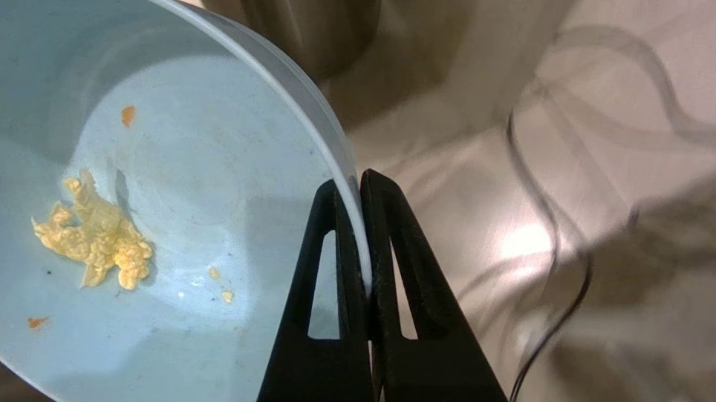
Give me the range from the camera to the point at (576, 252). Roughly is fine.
about 59 cm
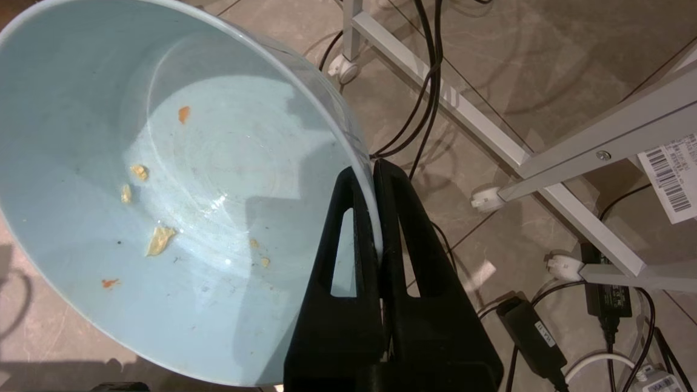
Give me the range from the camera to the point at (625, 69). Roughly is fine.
about 71 cm
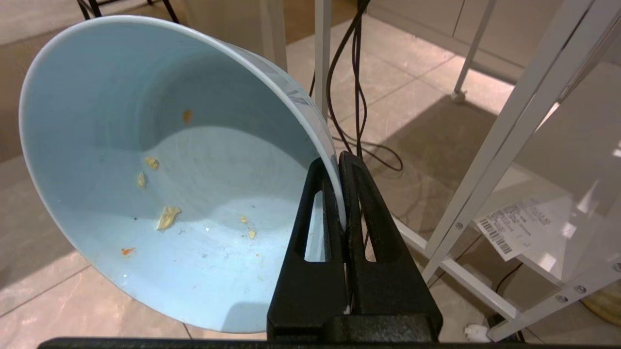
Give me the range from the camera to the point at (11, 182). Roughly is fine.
about 103 cm
